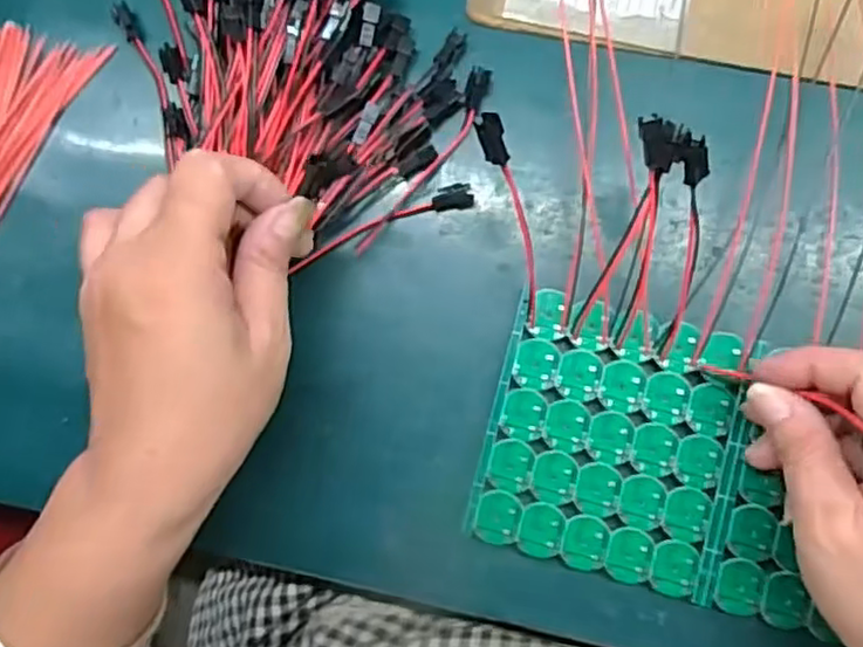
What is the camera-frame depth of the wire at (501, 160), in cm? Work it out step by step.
Opposite edges: (479, 112), (534, 320)
Real size across the line of sight: about 8.3 cm
Apparent size = sqrt((534 - 479)^2 + (320 - 112)^2) = 215 px
Focal length: about 750 px
Depth = focal length * real size / apparent size = 750 * 8.3 / 215 = 29.0 cm
